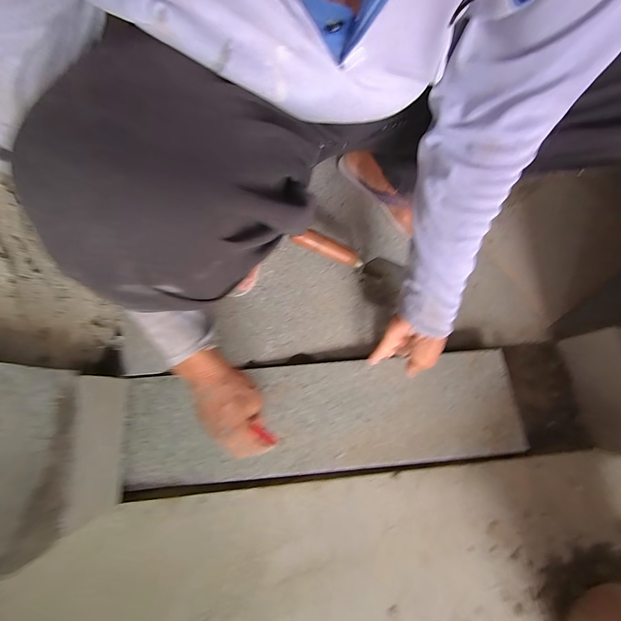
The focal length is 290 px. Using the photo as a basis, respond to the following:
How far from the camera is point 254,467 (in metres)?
0.42

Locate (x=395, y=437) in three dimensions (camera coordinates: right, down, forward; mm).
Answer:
(128, 188, 436)

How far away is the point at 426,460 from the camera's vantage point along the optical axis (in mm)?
428

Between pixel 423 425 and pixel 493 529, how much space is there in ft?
0.54

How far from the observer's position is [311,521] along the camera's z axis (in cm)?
41.1

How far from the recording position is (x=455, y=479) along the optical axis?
1.400 ft

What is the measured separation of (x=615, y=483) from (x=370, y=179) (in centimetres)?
61.2

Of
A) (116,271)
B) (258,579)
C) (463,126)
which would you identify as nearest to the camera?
(116,271)

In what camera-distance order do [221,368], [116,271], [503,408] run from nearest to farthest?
[116,271] → [221,368] → [503,408]

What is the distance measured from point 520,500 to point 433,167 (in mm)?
470

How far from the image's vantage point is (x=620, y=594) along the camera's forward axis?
1.146 ft

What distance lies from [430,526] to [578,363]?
34.2 centimetres

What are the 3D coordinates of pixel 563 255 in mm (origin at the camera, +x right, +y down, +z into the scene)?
(502, -110, 567)

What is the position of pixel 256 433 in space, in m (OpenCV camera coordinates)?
(-0.063, 0.145, 0.351)

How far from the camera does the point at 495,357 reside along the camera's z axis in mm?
465

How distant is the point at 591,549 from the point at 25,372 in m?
0.72

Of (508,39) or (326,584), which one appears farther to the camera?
(326,584)

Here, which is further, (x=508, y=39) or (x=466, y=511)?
(x=466, y=511)

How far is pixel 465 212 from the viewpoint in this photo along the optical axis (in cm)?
29.4

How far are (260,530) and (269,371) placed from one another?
0.693 ft

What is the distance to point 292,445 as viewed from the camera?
0.43 m

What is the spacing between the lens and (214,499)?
1.343 feet
